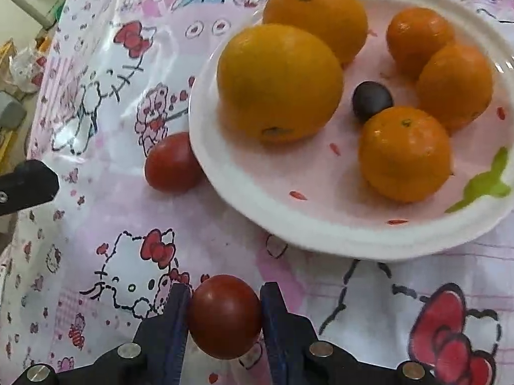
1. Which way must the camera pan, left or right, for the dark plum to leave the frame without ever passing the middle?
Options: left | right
left
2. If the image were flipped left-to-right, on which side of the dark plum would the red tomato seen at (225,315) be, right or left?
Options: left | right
right
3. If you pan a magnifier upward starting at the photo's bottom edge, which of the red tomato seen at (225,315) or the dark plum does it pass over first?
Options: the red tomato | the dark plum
the red tomato
